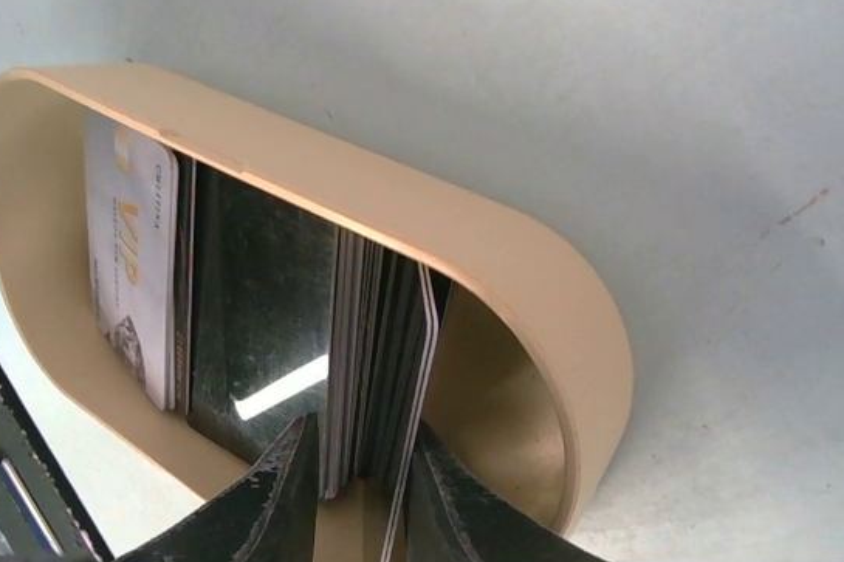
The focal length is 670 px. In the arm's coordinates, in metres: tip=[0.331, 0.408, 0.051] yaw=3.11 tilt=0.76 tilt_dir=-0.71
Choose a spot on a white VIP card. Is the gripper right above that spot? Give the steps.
White VIP card: at (130, 166)
Spot straight below the gripper: (391, 405)
Error right in the picture: about -0.080 m
Error up in the picture: about 0.048 m
Picture right, in the arm's axes = (cos(yaw), sin(yaw)) = (cos(3.11), sin(3.11)) = (-1.000, 0.032)
Picture up, in the arm's axes = (-sin(yaw), cos(yaw)) = (-0.032, -1.000)
Move = error right * picture right + error up * picture up = -0.080 * (-1.000, 0.032) + 0.048 * (-0.032, -1.000) = (0.078, -0.051) m
Target = tip + move = (0.331, 0.408) + (0.078, -0.051) = (0.409, 0.357) m
Distance to move = sqrt(0.078^2 + (-0.051)^2) = 0.093 m
Lined up (within 0.02 m)? 0.093 >= 0.02, so no
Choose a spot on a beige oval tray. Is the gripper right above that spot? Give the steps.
Beige oval tray: at (527, 411)
Spot straight below the gripper: (391, 405)
Error right in the picture: about 0.027 m
Error up in the picture: about 0.000 m
Picture right, in the arm's axes = (cos(yaw), sin(yaw)) = (cos(3.11), sin(3.11)) = (-1.000, 0.032)
Picture up, in the arm's axes = (-sin(yaw), cos(yaw)) = (-0.032, -1.000)
Move = error right * picture right + error up * picture up = 0.027 * (-1.000, 0.032) + 0.000 * (-0.032, -1.000) = (-0.027, 0.001) m
Target = tip + move = (0.331, 0.408) + (-0.027, 0.001) = (0.304, 0.409) m
Distance to move = sqrt((-0.027)^2 + 0.001^2) = 0.027 m
Lined up (within 0.02 m)? 0.027 >= 0.02, so no
